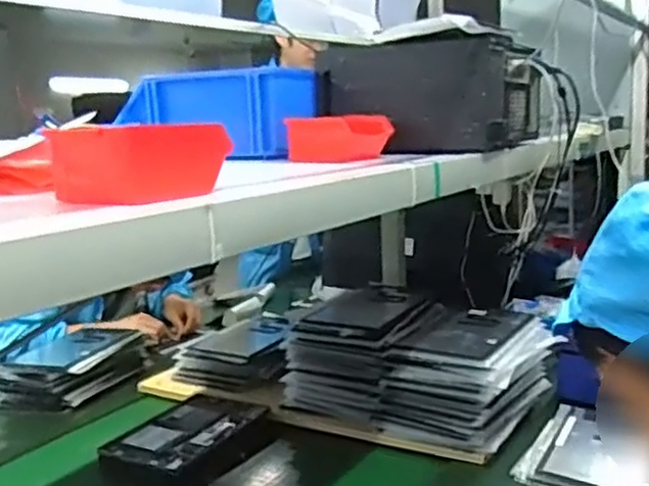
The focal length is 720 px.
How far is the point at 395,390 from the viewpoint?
1.176 metres

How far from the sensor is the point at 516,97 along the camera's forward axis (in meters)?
1.388

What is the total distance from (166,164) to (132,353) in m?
0.990

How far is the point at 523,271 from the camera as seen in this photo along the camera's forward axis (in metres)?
1.534

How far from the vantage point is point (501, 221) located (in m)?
1.554

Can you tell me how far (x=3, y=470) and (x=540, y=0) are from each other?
212.9 cm

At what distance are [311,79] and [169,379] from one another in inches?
26.60

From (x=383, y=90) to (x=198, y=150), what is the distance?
641 millimetres

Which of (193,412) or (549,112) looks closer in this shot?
(193,412)

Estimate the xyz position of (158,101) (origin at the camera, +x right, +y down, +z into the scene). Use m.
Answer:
(-0.290, -0.248, 1.256)

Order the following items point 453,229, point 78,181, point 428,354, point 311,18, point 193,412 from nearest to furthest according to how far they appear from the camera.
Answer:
point 78,181
point 428,354
point 193,412
point 453,229
point 311,18

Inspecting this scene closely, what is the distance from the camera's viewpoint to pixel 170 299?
197.7 cm

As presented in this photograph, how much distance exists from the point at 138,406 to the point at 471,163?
2.613 feet

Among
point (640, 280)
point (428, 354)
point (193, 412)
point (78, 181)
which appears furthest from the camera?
point (193, 412)

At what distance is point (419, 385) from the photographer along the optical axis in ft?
3.778

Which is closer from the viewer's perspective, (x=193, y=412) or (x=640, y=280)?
(x=640, y=280)

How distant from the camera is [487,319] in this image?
52.03 inches

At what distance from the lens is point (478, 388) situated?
110.8 cm

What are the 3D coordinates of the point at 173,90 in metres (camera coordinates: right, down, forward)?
(-0.264, -0.267, 1.250)

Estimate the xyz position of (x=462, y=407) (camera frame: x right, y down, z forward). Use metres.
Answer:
(0.214, 0.256, 1.115)

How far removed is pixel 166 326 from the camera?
1812 millimetres

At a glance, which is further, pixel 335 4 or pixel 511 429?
pixel 335 4

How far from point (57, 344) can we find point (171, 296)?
0.353 metres
